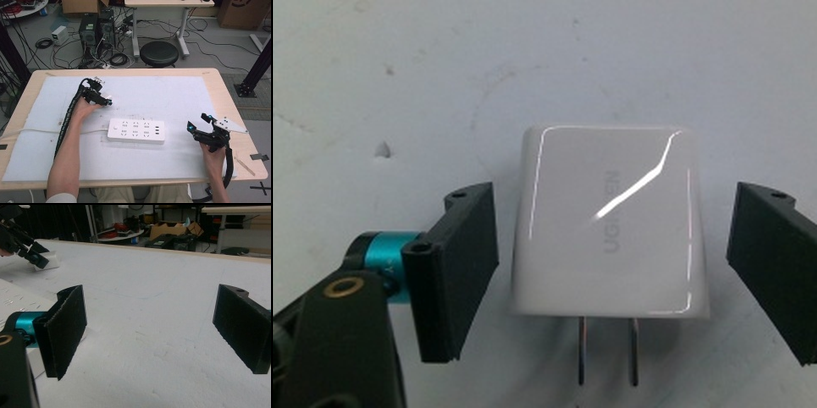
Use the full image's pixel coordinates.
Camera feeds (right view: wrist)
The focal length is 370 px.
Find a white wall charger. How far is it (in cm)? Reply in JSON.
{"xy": [608, 223], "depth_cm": 9.0}
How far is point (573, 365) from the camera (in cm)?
10.4
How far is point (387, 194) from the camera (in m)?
0.119
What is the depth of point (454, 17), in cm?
14.1
